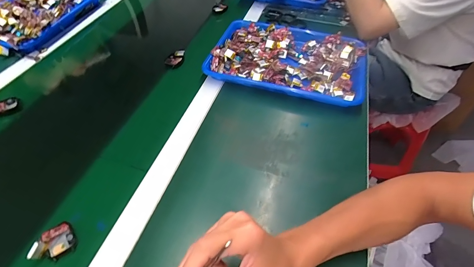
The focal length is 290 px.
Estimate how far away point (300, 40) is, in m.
0.640
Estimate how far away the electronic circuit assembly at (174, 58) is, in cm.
67.6
